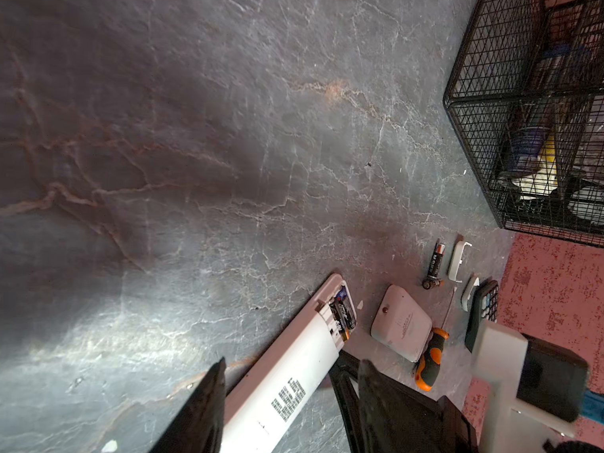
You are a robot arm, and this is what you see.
The estimated depth of the orange-handled screwdriver @ 431,360 from the camera is 367 millimetres.
From the lens, pixel 293,275 is about 180 millimetres away.
Between the orange-handled screwdriver @ 431,360 and pixel 407,304, the distance is 145 millimetres.
In this image, the depth of the remote control @ 285,379 is roughly 168 millimetres.
The actual distance between pixel 461,49 and the remote control @ 285,379 is close to 333 millimetres.
Of pixel 408,193 and pixel 374,90, the one in front from the camera's view is pixel 374,90.
Of the pair pixel 473,163 and pixel 451,52, the one farther out is pixel 473,163.
